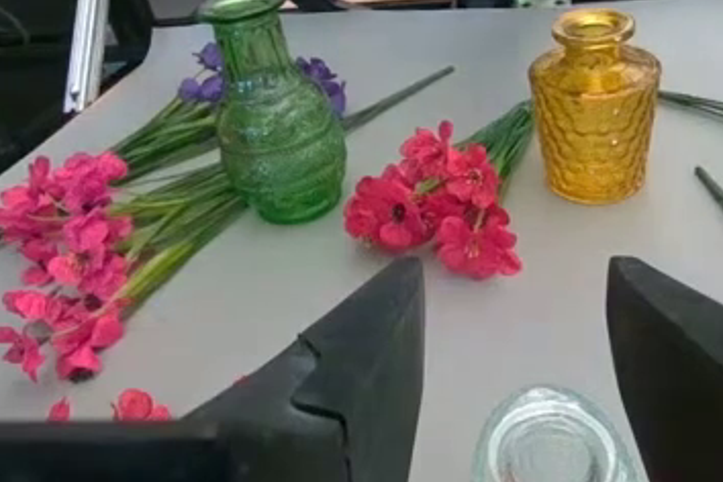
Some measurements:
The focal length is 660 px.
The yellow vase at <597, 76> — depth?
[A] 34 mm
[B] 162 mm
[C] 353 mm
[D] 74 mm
[C]

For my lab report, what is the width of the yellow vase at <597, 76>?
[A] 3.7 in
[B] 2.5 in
[B]

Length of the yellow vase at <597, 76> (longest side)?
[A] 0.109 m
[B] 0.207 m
[A]

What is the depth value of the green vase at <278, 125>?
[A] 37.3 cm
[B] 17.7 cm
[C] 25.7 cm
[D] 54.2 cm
[A]

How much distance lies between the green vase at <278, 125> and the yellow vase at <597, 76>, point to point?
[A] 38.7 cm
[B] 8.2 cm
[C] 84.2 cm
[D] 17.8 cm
[D]

